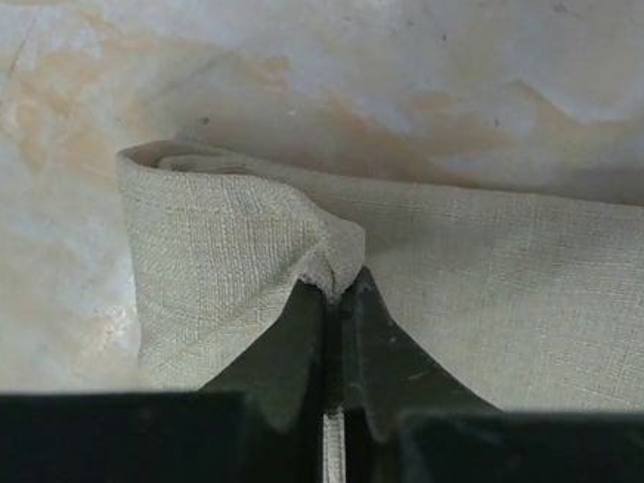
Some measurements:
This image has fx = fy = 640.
* **the surface at [318, 70] range from camera (centimetres):** 15.1
* **the surface at [622, 257] depth value (centimetres):** 15.1
* **the surface at [595, 229]–the surface at [622, 257] distance (centimetres):** 1.0
